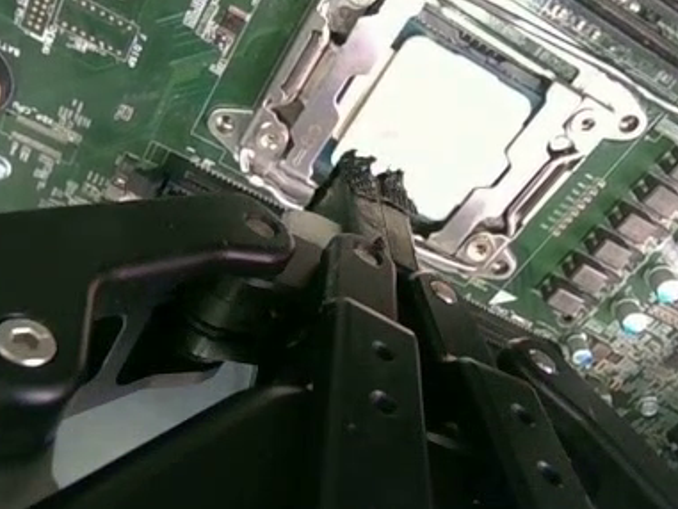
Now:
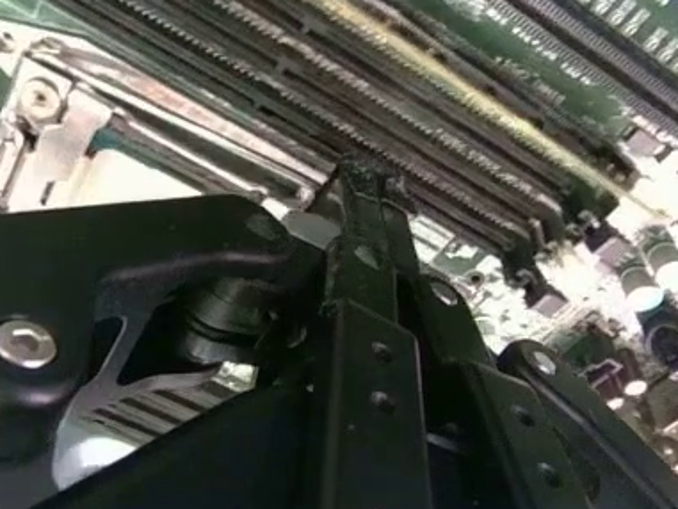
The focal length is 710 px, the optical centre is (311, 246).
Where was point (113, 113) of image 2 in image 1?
[425, 2]
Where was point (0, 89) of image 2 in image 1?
out of view
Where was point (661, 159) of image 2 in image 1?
out of view
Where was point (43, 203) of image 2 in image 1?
[339, 100]
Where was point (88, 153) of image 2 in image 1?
[393, 45]
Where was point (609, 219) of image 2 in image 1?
out of view
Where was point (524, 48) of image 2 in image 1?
out of view
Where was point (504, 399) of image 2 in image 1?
on the gripper
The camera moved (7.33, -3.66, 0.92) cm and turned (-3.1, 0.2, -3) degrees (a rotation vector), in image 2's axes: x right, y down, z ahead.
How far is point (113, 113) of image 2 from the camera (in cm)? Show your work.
In image 1: (425, 2)
Lens distortion: small
With the camera's turn undone = (425, 2) rotated by (3.1, -0.2, 3) degrees = (439, -35)
Shift in x = 439 - 113 = 326 px
Pixels from centre = 439 - 311 = 128 px
Depth = (focal length · move right - pixels from centre · move ahead) / shift = (710 · 7.33 - 128 · 0.92) / 326 = (5204.3 - 117.76) / 326 = 5086.54 / 326 = 15.6 cm
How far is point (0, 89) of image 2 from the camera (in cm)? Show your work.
In image 1: out of view, so can't triangulate
Depth ≈ 16.0 cm
